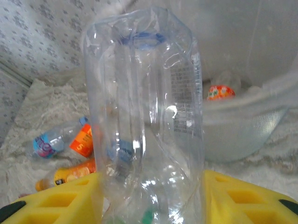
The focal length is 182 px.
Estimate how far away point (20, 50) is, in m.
0.694
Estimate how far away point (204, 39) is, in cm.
35.7
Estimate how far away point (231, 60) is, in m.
0.388
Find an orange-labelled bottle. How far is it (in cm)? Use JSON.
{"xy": [221, 91], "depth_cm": 39.5}
